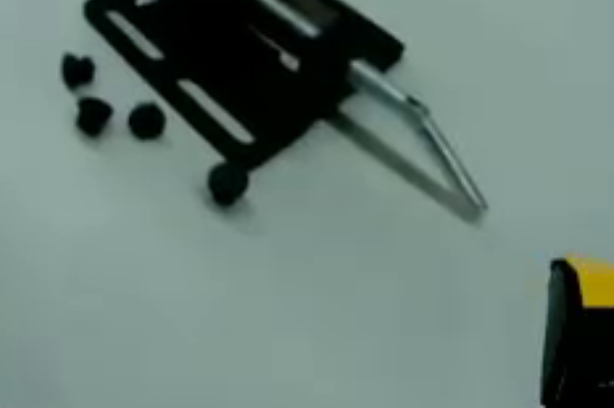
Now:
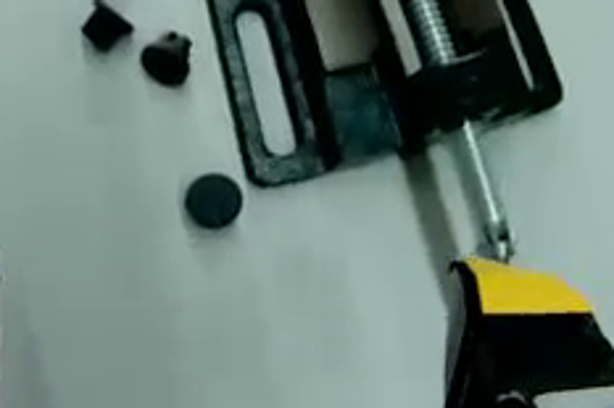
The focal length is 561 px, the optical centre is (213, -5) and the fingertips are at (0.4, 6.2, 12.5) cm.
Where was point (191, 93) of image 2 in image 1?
[170, 134]
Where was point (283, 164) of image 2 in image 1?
[253, 149]
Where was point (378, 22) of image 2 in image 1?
[265, 45]
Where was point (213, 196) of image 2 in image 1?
[221, 175]
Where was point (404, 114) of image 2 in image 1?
[312, 95]
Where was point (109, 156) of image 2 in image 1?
[134, 191]
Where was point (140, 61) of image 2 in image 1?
[129, 127]
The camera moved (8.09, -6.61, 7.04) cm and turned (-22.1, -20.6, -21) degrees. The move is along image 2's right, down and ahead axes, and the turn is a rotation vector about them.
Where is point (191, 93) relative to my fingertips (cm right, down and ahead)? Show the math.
Match in image 1: (170, 134)
Lens distortion: small
Without the rotation = (170, 134) rotated by (22.1, 20.6, 21) degrees = (365, -69)
Shift in x = 365 - 191 = 174 px
Pixels from centre = 365 - 213 = 152 px
Depth = (focal length * move right - pixels from centre * move ahead) / shift = (561 * 8.09 - 152 * 7.04) / 174 = (4538.49 - 1070.08) / 174 = 3468.41 / 174 = 19.9 cm
Right of the camera = (x - centre x) * depth / focal length = (191 - 213) * 19.9 / 561 = -0.8 cm
Down from the camera = (y - centre y) * depth / focal length = (93 - (-5)) * 19.9 / 561 = 3.5 cm
From the fingertips = (right, down, depth) - fingertips = (-0.8, 3.5, 19.9) - (0.4, 6.2, 12.5) = (-1.2, -2.7, 7.4) cm
Would closing now pinch that exact spot? no
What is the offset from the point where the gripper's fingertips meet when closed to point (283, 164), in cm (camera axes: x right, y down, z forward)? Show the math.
Match in image 1: (253, 149)
Lens distortion: small
Without the rotation = (253, 149) rotated by (22.1, 20.6, 21) degrees = (440, -22)
Shift in y = -22 - 164 = -186 px
Pixels from centre = -22 - (-5) = -17 px
Depth = (focal length * move down - pixels from centre * move ahead) / shift = (561 * (-6.61) - (-17) * 7.04) / (-186) = (-3708.21 - (-119.68)) / (-186) = -3588.53 / (-186) = 19.3 cm
Right of the camera ≈ 2.5 cm
Down from the camera ≈ 6.0 cm
From the fingertips = (right, down, depth) - fingertips = (2.5, 6.0, 19.3) - (0.4, 6.2, 12.5) = (2.1, -0.2, 6.8) cm
Would closing now pinch that exact spot? no
